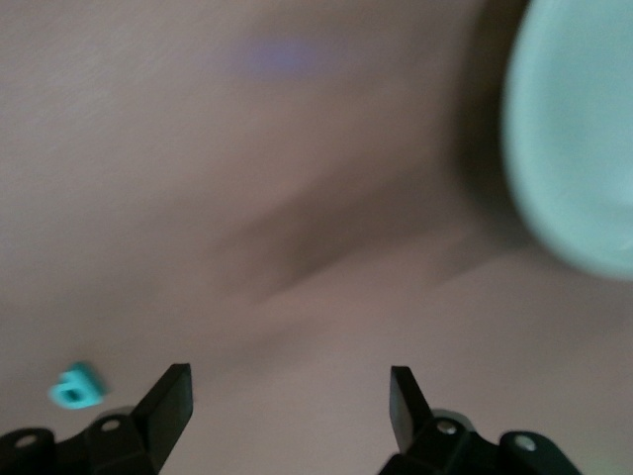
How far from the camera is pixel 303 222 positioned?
0.661 ft

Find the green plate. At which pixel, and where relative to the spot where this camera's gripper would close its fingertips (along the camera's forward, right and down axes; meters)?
(584, 149), offset (0.019, 0.138, -0.103)

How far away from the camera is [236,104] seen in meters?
0.173

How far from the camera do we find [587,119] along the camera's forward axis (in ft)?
0.578

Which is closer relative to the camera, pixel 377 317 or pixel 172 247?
pixel 172 247

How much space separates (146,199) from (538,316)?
0.239 meters

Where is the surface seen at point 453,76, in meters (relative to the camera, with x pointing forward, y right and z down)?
(0.171, 0.061, -0.073)

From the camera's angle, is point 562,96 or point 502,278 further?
point 502,278

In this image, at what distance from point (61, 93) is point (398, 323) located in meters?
0.211

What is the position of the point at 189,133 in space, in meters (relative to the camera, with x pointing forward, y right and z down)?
(0.178, -0.060, -0.049)

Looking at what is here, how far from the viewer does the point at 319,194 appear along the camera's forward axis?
0.195 meters

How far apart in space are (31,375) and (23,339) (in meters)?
0.029

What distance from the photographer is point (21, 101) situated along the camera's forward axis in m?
0.168

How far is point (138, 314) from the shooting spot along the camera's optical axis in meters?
0.223

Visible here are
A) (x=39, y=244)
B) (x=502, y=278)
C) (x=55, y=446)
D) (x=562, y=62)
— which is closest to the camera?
(x=55, y=446)

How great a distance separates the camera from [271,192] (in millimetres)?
193

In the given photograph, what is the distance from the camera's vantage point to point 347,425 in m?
0.277

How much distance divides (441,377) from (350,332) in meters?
0.077
